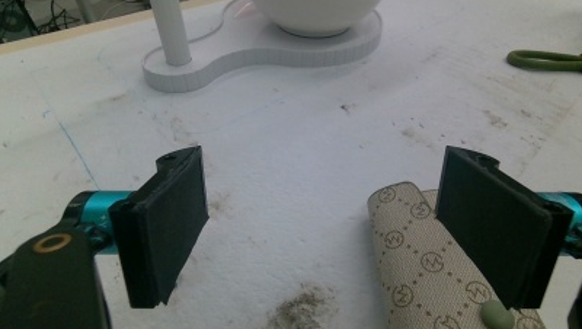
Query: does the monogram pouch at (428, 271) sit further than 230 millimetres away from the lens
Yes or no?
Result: No.
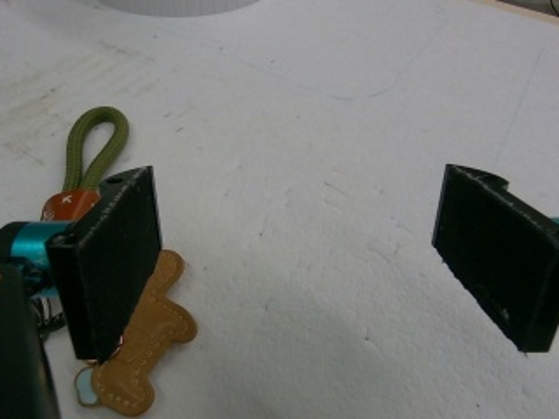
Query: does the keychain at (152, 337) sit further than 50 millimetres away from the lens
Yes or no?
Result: Yes.
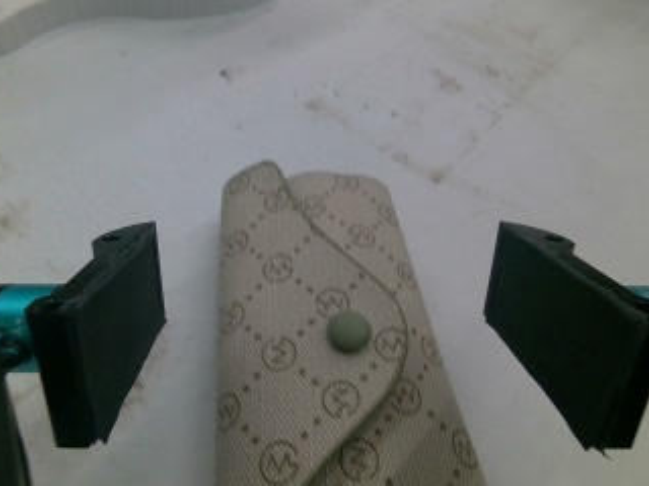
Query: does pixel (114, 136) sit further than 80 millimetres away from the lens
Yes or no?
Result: Yes.
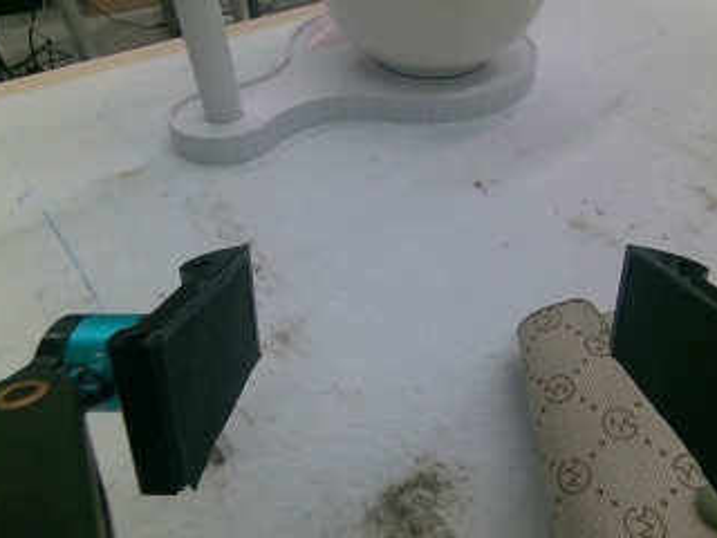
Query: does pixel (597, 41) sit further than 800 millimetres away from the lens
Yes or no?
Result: No.
